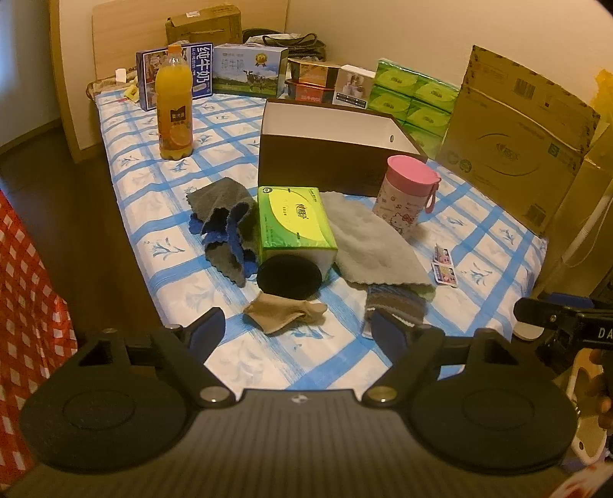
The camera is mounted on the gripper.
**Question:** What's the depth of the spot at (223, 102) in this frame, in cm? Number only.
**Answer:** 93.6

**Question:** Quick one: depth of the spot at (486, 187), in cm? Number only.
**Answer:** 68.6

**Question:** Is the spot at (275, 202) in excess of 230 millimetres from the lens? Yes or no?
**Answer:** yes

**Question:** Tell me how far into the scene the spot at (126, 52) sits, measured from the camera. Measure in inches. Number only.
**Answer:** 45.0

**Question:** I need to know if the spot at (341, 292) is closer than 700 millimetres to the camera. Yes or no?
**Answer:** yes

